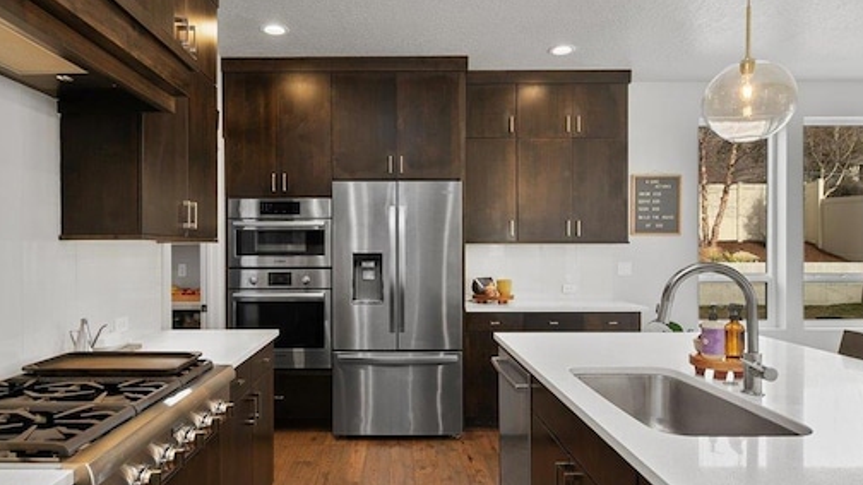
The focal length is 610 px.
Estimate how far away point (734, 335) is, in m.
1.868
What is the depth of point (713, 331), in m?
1.933
